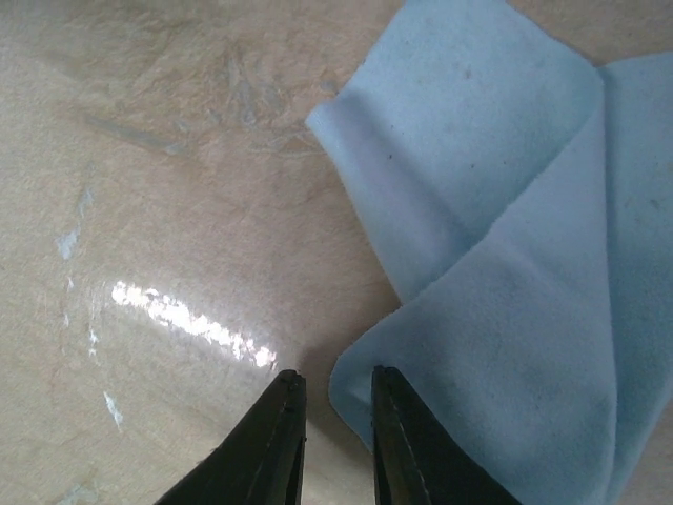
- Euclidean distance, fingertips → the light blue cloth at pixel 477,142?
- 6.4 centimetres
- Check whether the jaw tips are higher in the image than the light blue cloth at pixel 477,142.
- no
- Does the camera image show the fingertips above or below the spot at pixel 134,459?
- above
